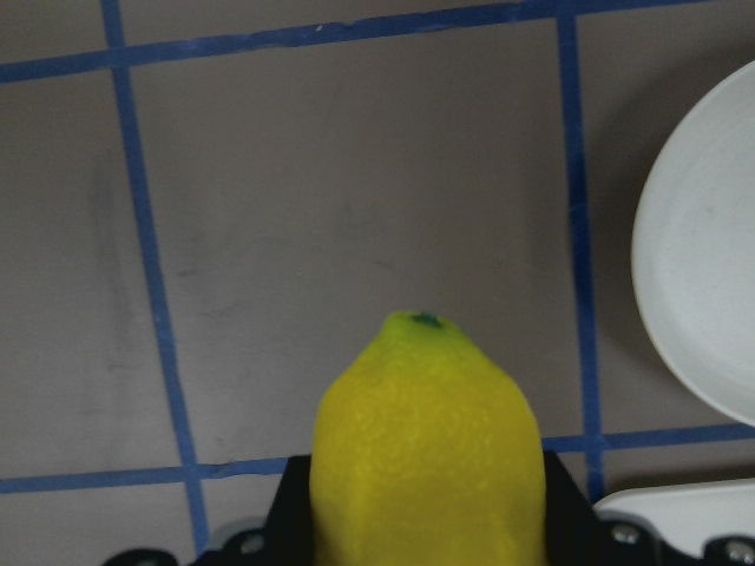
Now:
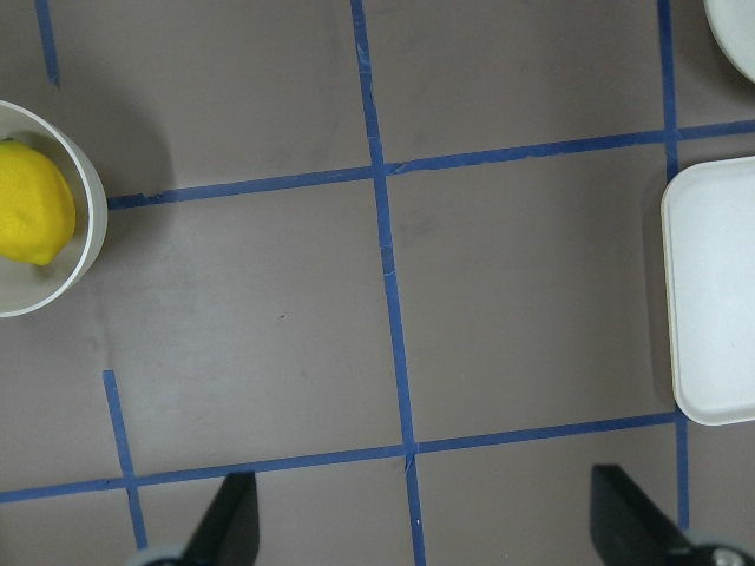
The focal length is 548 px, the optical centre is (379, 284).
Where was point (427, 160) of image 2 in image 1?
[254, 464]
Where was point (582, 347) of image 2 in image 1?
out of view
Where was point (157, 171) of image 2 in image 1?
out of view
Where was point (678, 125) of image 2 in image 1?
[604, 430]
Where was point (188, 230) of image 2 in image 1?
out of view
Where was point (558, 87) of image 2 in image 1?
hidden
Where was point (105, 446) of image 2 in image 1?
out of view
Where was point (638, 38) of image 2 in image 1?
[545, 315]
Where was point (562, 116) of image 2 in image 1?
hidden
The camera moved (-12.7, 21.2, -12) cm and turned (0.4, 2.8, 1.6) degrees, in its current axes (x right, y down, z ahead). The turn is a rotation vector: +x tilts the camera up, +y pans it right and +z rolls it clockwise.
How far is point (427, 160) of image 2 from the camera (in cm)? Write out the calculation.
In image 1: (254, 464)
Lens distortion: small
Without the rotation = (254, 464) rotated by (-0.4, -2.8, -1.6) degrees = (230, 474)
Shift in y = 474 − 160 = 314 px
Pixels from centre = 474 − 284 = 190 px
Depth = (focal length × move down − pixels from centre × move ahead) ÷ shift = (548 × 21.2 − 190 × (-12)) ÷ 314 = (11617.6 − (-2280)) ÷ 314 = 13897.6 ÷ 314 = 44.3 cm
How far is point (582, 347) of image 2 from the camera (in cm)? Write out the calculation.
In image 1: out of view, so can't triangulate
Estimated depth ≈ 47.0 cm
